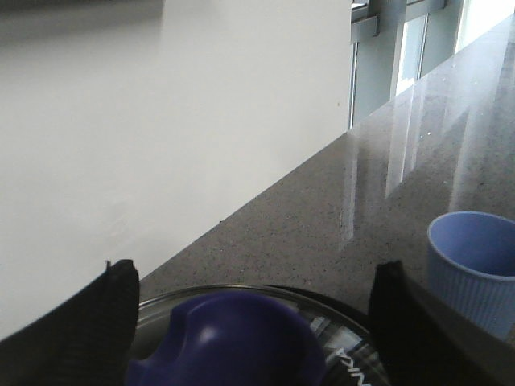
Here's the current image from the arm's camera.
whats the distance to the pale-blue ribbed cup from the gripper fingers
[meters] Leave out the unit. 0.290
